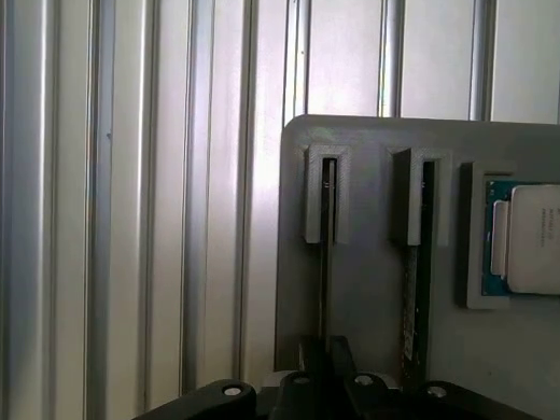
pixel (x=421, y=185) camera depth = 0.15 metres
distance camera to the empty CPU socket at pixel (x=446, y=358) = No empty CPU socket in this image
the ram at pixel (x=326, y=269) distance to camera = 0.17 metres
